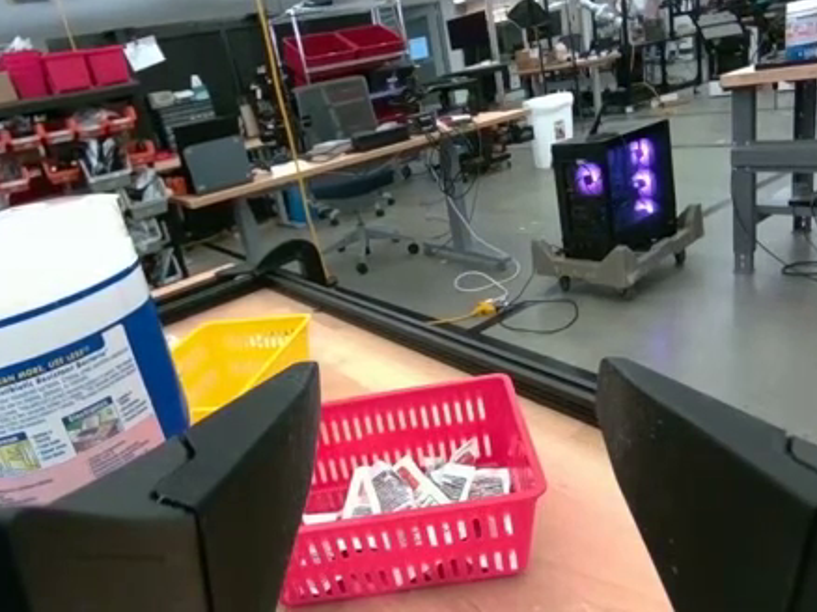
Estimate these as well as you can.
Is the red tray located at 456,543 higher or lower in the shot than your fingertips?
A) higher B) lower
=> B
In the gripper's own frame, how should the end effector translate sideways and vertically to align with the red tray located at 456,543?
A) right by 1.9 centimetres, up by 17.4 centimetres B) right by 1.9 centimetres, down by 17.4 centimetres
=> B
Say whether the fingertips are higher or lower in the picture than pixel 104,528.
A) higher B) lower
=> A
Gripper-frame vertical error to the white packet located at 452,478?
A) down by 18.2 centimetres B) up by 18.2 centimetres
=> A
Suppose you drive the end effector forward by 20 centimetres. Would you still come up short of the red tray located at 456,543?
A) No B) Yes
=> A
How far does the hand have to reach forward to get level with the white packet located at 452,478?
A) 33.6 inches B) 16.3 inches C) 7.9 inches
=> C
